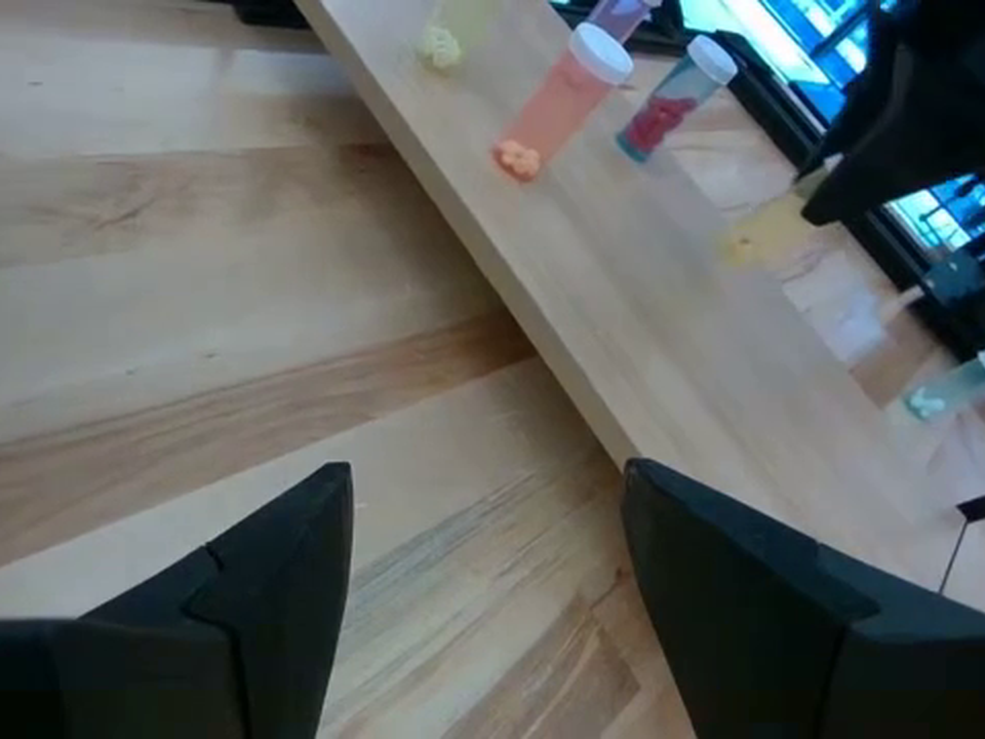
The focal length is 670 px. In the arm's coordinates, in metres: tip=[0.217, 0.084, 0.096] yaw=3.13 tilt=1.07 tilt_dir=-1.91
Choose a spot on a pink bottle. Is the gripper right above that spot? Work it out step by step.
Pink bottle: at (592, 68)
Where the gripper would land: (262, 642)
Gap right in the image ~ 0.062 m
Gap up in the image ~ 0.193 m
Image right, in the arm's axes = (cos(yaw), sin(yaw)) = (cos(3.13), sin(3.13)) = (-1.000, 0.012)
Image up, in the arm's axes = (-sin(yaw), cos(yaw)) = (-0.012, -1.000)
Move = gap right * image right + gap up * image up = 0.062 * (-1.000, 0.012) + 0.193 * (-0.012, -1.000) = (-0.064, -0.192) m
New position = tip + move = (0.217, 0.084) + (-0.064, -0.192) = (0.153, -0.108) m
Distance to move = sqrt((-0.064)**2 + (-0.192)**2) = 0.202 m
Lined up (within 0.02 m)? 0.202 >= 0.02, so no
